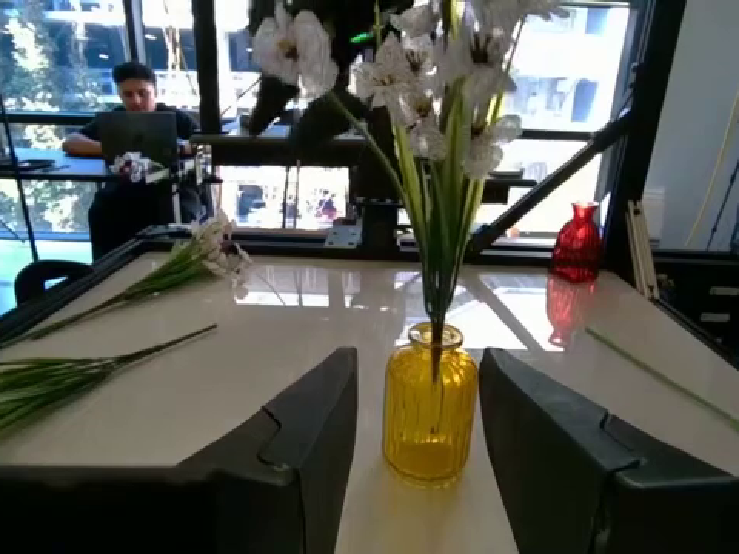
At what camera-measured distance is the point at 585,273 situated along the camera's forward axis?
0.752 metres

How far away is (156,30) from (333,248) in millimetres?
2678

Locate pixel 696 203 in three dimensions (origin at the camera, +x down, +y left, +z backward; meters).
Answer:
(-0.513, -2.299, -3.446)

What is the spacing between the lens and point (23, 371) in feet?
1.314

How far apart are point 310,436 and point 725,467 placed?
1.389 ft

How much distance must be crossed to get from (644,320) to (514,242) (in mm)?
271

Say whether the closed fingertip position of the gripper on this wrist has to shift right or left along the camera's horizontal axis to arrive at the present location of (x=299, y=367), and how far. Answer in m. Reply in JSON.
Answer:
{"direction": "left", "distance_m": 0.080}

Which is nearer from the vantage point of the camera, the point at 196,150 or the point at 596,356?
the point at 596,356

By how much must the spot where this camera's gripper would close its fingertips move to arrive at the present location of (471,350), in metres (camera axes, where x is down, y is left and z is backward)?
(0.058, -0.098, -0.421)

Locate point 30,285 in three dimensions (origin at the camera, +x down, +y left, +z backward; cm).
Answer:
(1.1, 43.4, -63.8)

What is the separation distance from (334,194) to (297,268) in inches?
17.06

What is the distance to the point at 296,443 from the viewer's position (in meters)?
0.064

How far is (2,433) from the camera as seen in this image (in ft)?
1.238

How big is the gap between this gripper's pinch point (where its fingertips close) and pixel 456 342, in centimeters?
22.5

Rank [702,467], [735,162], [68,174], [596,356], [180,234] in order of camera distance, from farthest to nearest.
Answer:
[735,162] → [68,174] → [180,234] → [596,356] → [702,467]

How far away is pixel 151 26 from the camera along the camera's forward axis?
2827 mm

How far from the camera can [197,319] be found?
58.7cm

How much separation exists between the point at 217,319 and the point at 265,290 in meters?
0.104

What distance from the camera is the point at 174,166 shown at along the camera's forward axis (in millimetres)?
2277

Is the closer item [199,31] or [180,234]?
[180,234]

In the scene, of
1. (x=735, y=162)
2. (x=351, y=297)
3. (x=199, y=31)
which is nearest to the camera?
(x=351, y=297)

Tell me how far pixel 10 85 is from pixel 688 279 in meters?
3.444

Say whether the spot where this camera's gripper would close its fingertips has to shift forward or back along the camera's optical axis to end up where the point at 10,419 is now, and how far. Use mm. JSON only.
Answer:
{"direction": "forward", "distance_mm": 266}

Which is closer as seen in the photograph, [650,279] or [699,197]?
[650,279]

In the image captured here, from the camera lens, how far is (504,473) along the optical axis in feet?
0.285

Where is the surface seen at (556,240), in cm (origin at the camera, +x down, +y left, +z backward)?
(-5.7, -29.7, -78.5)

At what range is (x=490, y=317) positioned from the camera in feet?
2.006
